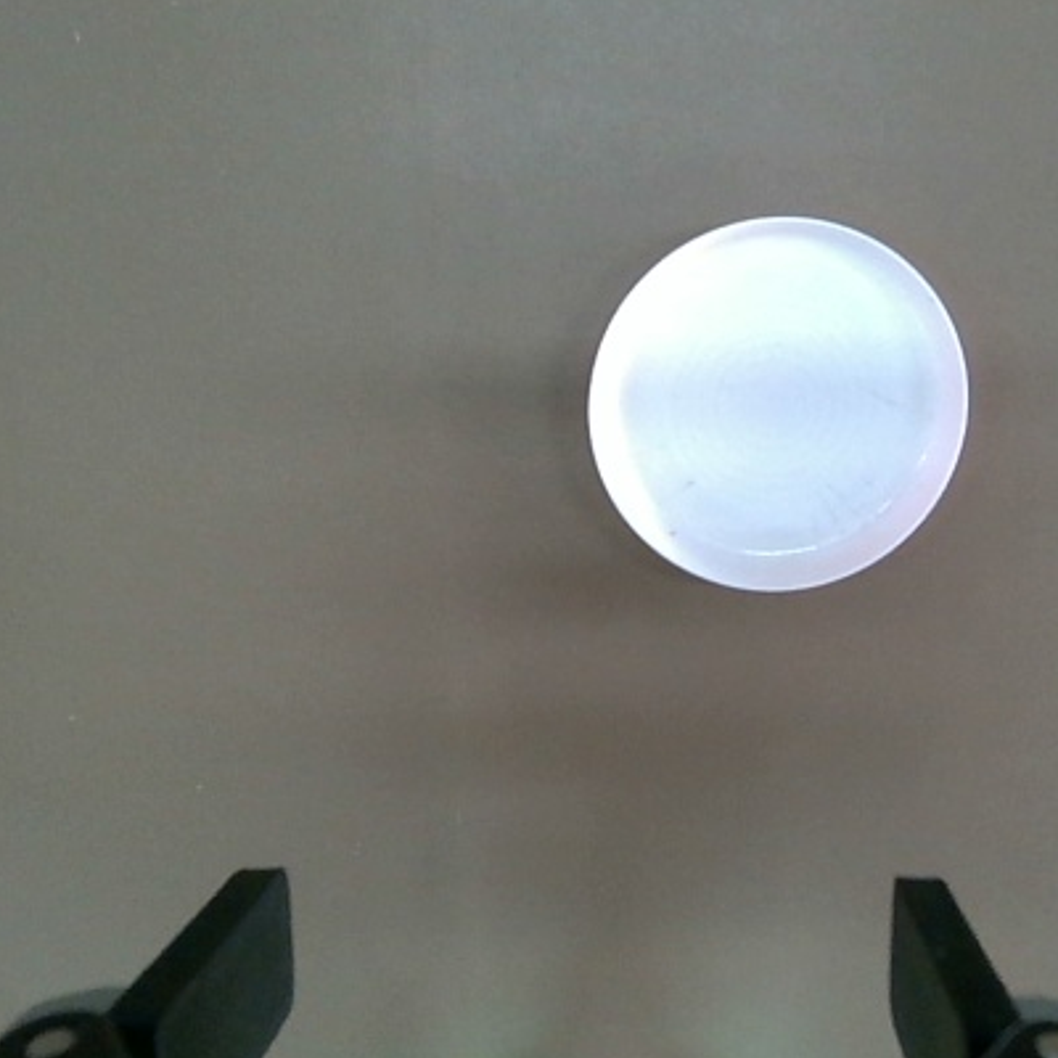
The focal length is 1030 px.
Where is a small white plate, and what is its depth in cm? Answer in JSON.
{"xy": [781, 366], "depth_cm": 51.0}
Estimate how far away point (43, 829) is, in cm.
58.7
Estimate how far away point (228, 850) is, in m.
0.594
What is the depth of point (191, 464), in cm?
52.3
